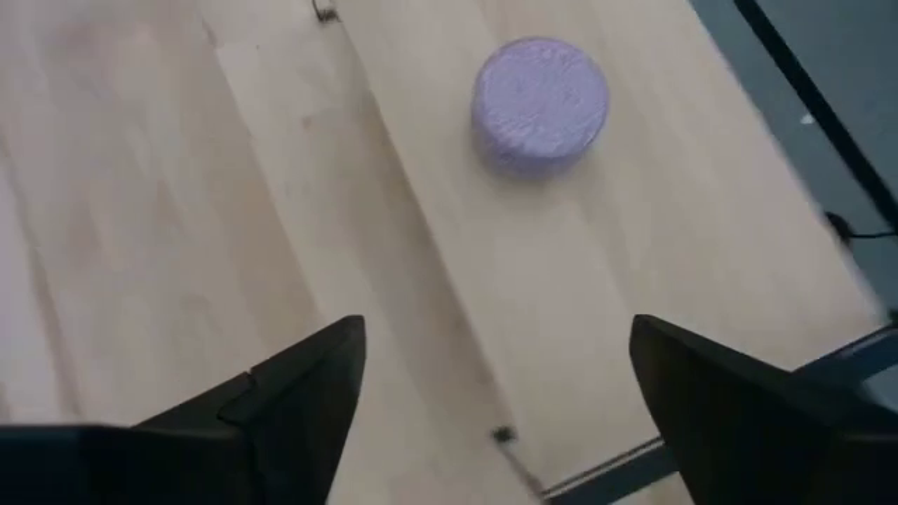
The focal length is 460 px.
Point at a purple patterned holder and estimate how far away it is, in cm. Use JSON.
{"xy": [540, 90], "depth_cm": 20.5}
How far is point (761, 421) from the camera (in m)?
0.067
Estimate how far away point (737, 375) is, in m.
0.073
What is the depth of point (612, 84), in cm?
25.3
